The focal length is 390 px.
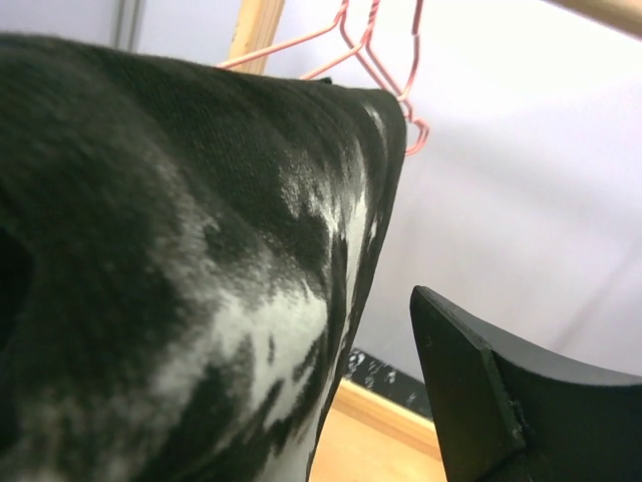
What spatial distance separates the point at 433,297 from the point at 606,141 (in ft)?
1.827

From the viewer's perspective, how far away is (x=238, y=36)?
32.1 cm

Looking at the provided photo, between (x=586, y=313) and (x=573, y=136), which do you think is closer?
(x=573, y=136)

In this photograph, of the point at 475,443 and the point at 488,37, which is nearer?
the point at 475,443

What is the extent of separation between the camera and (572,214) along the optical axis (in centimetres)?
57.3

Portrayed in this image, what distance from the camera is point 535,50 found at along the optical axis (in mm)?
517

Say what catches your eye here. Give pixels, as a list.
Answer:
- trousers [201,251]

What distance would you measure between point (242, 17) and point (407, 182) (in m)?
0.373

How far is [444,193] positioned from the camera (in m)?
0.611

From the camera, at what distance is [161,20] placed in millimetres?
644

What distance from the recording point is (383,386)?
0.690 meters

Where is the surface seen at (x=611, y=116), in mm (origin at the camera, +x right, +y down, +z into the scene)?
(383, -171, 519)

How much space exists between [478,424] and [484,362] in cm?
1.5

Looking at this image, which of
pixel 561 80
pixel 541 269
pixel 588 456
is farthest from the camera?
pixel 541 269

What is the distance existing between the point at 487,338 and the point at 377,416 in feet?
1.798

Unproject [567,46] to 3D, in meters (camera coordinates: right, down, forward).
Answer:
(0.316, -0.259, 0.506)

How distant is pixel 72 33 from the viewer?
578 millimetres

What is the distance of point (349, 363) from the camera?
0.709 meters
